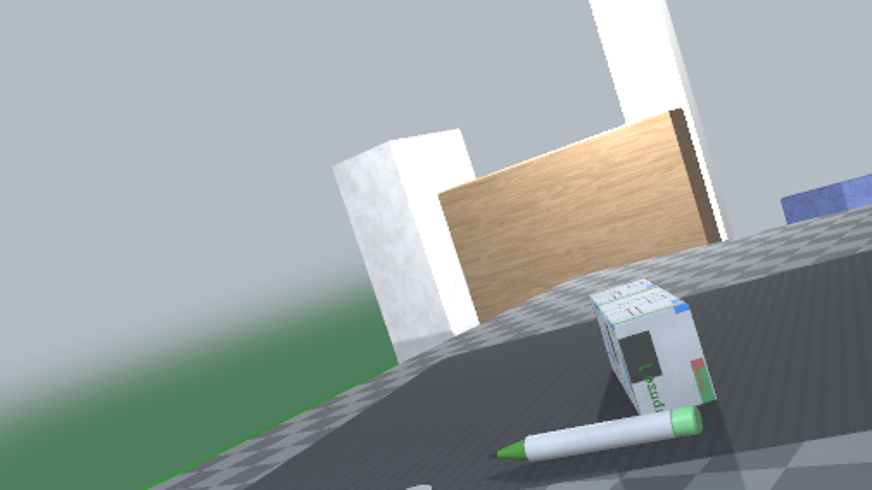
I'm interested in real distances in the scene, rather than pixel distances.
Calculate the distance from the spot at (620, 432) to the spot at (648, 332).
5.8 cm
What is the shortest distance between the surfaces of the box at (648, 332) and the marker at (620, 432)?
2.4 cm
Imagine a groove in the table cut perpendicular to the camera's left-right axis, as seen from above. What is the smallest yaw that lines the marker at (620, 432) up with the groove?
61°
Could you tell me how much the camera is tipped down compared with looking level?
1°
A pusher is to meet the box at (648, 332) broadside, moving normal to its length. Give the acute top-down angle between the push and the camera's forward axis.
84°
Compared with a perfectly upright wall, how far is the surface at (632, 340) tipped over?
0°
